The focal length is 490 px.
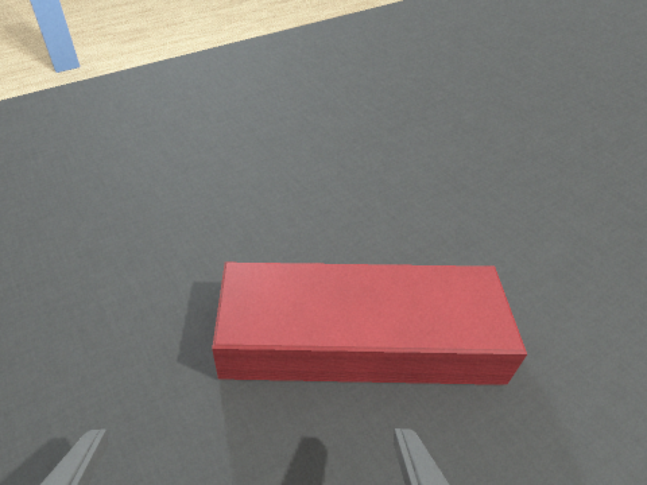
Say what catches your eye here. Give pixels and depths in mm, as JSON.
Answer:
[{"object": "block", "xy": [365, 324], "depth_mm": 151}]

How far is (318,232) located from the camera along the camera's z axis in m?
0.206

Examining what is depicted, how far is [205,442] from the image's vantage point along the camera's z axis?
142 mm

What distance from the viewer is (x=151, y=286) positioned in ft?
0.594

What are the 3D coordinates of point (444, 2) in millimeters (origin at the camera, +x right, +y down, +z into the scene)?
(95, -190, 396)

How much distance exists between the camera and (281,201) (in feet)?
0.719

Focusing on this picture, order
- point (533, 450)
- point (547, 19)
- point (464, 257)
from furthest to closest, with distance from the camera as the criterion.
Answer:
point (547, 19), point (464, 257), point (533, 450)

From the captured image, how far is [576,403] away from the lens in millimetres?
159

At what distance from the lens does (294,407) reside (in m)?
0.152

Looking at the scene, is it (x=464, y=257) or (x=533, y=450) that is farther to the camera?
(x=464, y=257)

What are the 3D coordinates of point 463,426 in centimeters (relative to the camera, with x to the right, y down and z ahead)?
(4.2, 5.6, 15.1)

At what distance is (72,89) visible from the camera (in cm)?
28.0

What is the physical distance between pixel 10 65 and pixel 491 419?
276.1cm

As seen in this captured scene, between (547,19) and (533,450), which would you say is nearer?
(533,450)

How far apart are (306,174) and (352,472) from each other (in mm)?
137

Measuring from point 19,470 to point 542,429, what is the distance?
15.3 cm

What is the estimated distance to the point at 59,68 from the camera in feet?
7.208

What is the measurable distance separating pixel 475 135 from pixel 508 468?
6.77 inches
